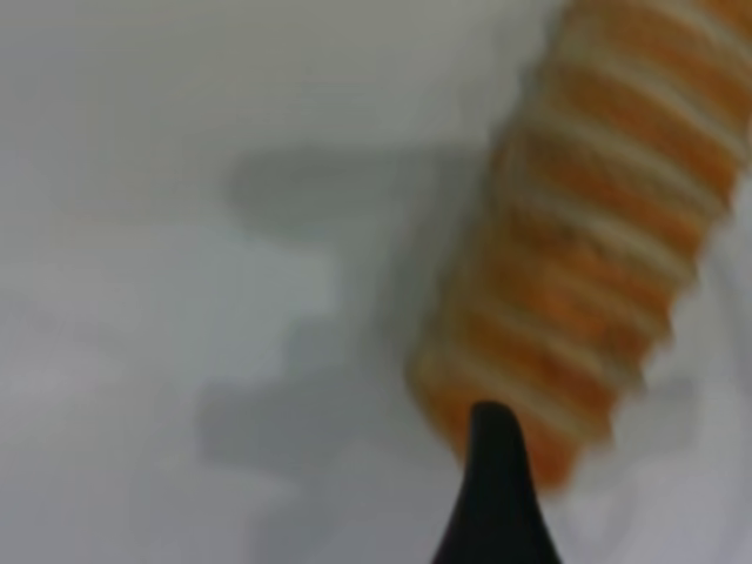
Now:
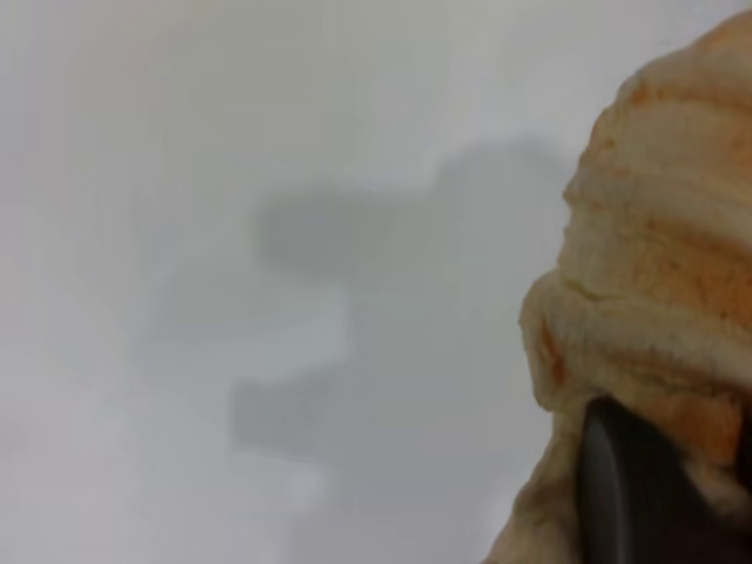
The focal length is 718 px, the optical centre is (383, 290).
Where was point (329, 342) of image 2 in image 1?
[394, 129]
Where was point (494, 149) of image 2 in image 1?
out of view
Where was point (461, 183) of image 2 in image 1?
out of view
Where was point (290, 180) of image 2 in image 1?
out of view
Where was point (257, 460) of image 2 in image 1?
[287, 263]
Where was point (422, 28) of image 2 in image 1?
out of view
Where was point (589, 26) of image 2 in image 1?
out of view
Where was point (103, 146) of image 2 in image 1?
out of view
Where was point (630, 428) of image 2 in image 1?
on the gripper
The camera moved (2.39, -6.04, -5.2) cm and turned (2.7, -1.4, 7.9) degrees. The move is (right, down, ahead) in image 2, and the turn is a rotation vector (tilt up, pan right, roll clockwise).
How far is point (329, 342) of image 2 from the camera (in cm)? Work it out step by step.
Same point in image 1: (394, 129)
Lens distortion: small
Without the rotation = (394, 129) rotated by (-2.7, 1.4, -7.9) degrees = (392, 163)
Parallax in y = 163 - 342 = -179 px
Pixels from centre = 163 - 290 = -127 px
Depth = (focal length * move down - pixels from centre * move ahead) / parallax = (718 * (-6.04) - (-127) * (-5.2)) / (-179) = (-4336.72 - 660.4) / (-179) = -4997.12 / (-179) = 27.9 cm
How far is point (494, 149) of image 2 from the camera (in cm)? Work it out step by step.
Same point in image 1: out of view, so can't triangulate
Depth ≈ 27.4 cm
